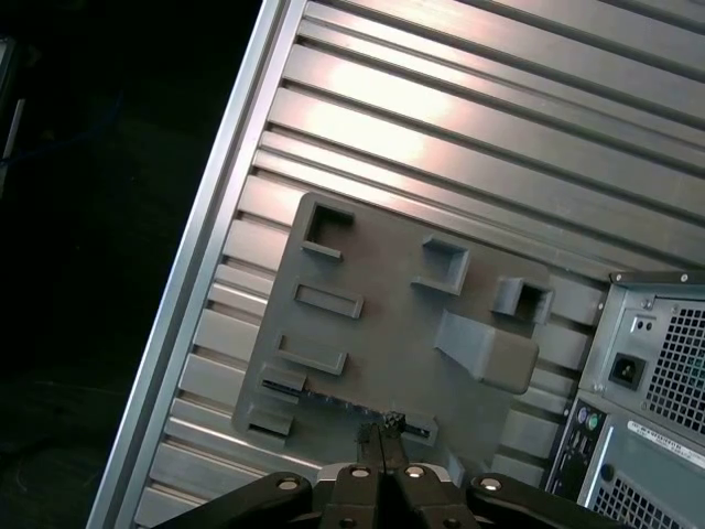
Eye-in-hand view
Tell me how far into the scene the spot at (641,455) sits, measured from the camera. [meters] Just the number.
0.269
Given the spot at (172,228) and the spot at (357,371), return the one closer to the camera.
spot at (357,371)
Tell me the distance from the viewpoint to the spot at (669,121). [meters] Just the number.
0.370
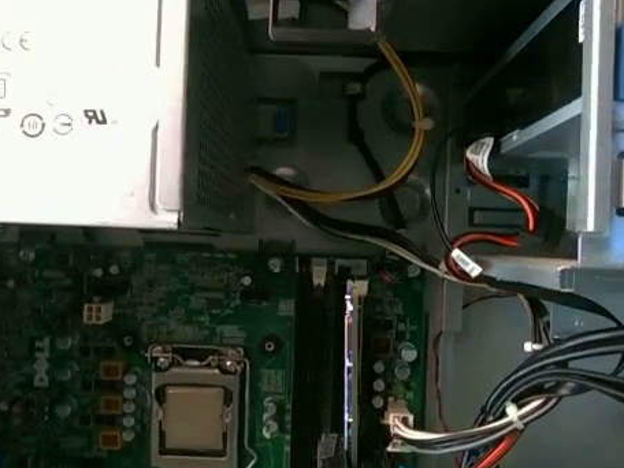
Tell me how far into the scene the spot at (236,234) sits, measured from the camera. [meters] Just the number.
0.294
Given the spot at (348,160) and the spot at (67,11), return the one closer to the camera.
spot at (67,11)
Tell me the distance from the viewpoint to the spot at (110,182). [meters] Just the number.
0.145
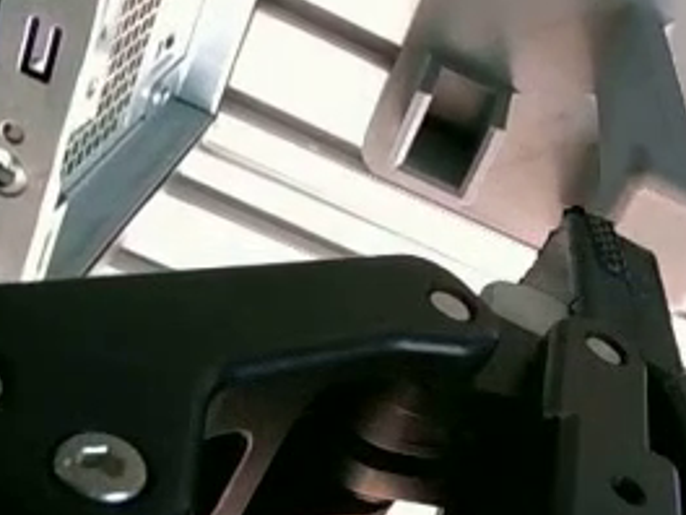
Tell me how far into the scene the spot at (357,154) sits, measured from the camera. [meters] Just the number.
0.378
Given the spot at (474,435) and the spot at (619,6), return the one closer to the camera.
spot at (474,435)
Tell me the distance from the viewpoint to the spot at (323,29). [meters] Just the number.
0.363
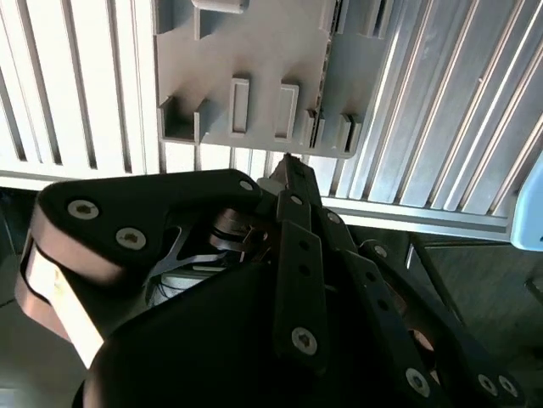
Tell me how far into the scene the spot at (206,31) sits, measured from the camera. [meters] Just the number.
0.289
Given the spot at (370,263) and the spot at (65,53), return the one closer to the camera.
spot at (370,263)
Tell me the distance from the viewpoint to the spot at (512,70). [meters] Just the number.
0.321
